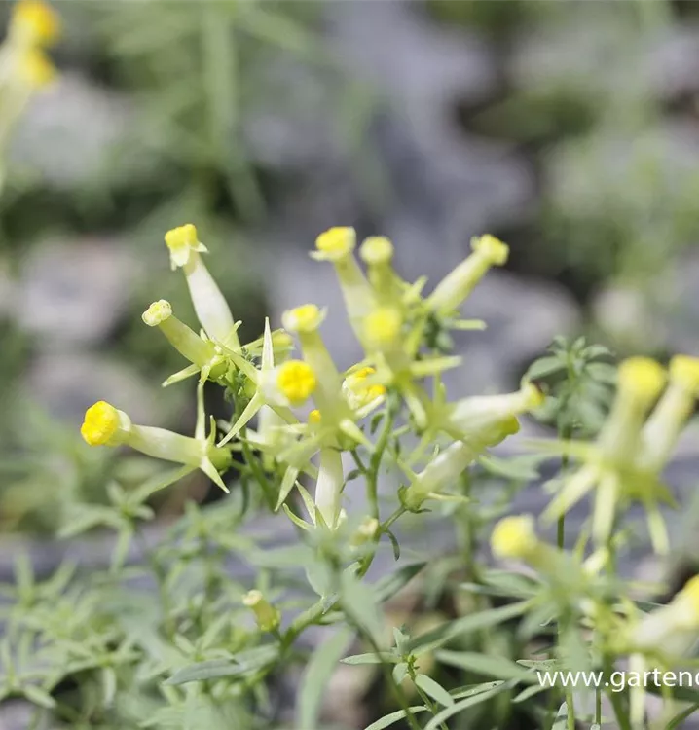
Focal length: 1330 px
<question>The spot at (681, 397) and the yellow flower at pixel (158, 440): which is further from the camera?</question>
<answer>The yellow flower at pixel (158, 440).</answer>
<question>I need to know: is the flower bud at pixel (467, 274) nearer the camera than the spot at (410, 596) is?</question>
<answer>Yes.</answer>
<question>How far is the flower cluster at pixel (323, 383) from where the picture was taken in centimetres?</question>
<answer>Around 18cm.</answer>
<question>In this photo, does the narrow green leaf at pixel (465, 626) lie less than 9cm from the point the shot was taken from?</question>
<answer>No.</answer>
